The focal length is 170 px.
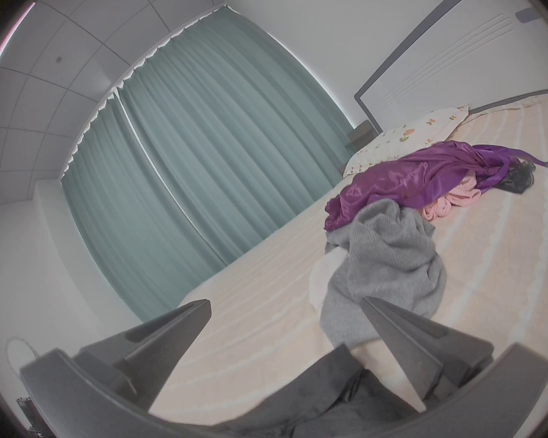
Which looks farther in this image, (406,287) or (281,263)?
(281,263)

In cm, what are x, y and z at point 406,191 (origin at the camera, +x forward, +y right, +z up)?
(22.6, 21.9, 4.6)

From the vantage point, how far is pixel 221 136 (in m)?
1.317

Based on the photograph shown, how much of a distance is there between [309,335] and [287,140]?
1396mm

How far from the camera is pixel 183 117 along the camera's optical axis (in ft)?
4.210

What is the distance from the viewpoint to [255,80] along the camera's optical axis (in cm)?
124.1

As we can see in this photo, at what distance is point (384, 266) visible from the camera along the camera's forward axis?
0.515ft

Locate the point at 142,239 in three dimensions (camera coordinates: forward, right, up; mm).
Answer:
(1477, -1383, -217)

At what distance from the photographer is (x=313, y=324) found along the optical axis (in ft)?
0.763

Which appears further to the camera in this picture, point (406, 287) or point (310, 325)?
point (310, 325)

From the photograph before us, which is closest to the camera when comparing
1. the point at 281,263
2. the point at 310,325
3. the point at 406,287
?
the point at 406,287

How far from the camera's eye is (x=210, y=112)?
4.199 ft

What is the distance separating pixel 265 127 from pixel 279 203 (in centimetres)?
66.9

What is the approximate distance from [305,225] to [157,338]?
73.9 centimetres

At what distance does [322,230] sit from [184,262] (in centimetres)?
146.9

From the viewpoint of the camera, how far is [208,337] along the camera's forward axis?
0.398 metres

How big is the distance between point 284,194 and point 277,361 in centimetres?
126.8

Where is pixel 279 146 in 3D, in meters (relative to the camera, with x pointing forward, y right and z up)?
(1.338, 0.047, 0.611)

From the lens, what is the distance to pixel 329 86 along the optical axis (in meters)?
1.159

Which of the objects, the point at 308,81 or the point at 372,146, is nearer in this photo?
the point at 372,146

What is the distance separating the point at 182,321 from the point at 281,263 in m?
0.511

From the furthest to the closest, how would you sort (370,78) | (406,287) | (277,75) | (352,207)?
(277,75)
(370,78)
(352,207)
(406,287)

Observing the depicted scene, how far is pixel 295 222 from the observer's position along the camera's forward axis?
95.4cm
